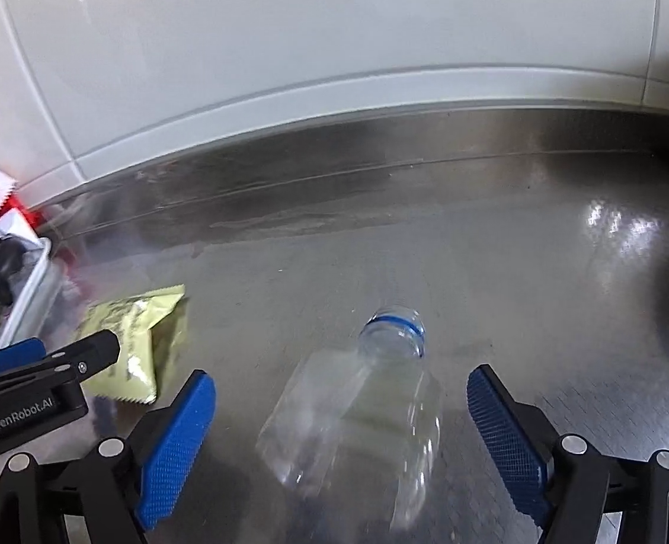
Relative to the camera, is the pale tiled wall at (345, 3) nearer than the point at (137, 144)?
Yes.
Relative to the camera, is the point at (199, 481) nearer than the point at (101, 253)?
Yes.
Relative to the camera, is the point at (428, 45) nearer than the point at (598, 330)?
No.
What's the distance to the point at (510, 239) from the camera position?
Roughly 8.9 inches.
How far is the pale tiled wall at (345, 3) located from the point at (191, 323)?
Roughly 9.8 inches.
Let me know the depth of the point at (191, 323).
Roughly 8.9 inches.
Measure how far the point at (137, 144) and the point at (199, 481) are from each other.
Roughly 11.0 inches.
